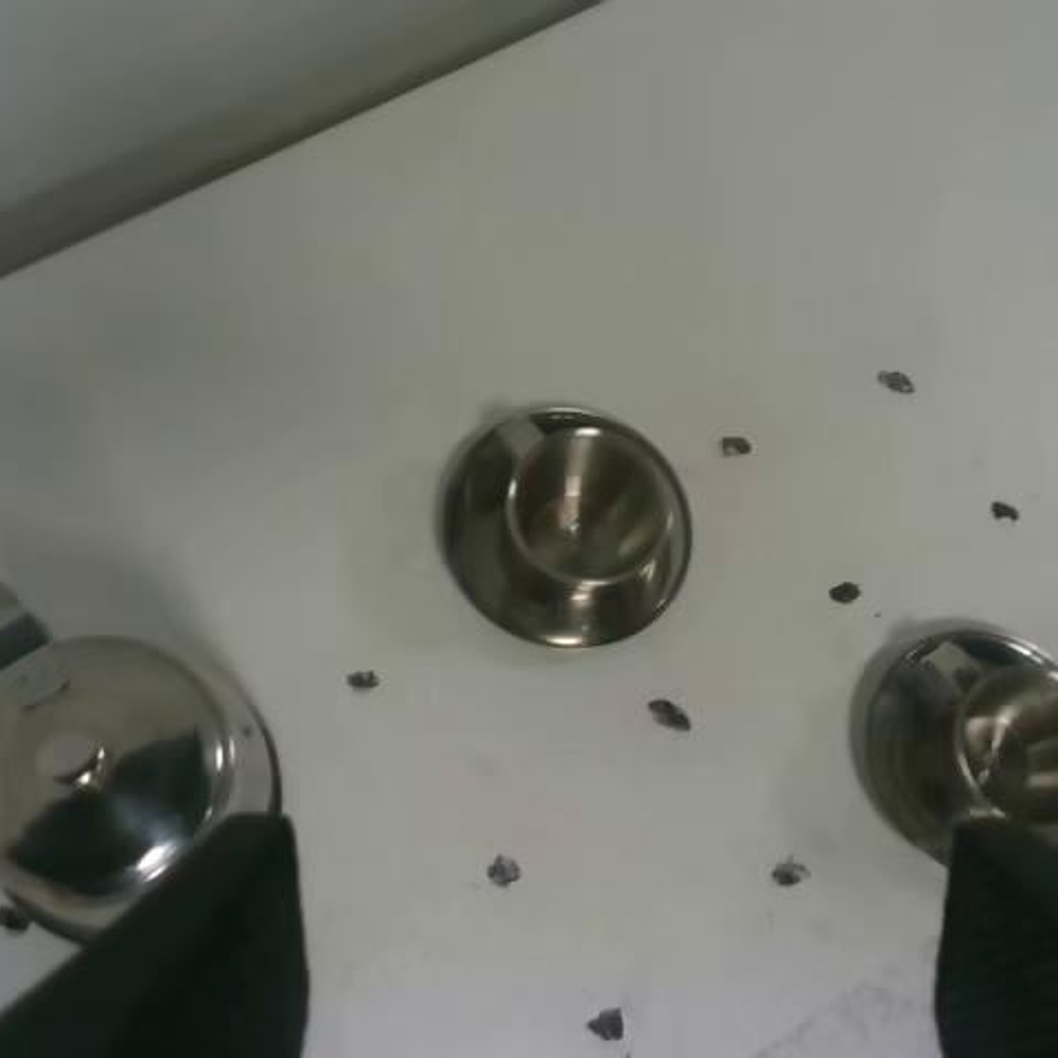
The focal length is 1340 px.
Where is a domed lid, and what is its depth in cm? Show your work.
Position in the image: (100, 754)
Opposite edges: (33, 914), (147, 646)
Apparent span = sqrt((147 - 33)^2 + (914 - 646)^2) = 291 px
True span: about 8.0 cm
Depth = focal length * true span / apparent span = 1340 * 8.0 / 291 = 36.8 cm
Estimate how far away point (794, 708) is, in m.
0.496
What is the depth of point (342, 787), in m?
0.468
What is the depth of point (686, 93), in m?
0.571
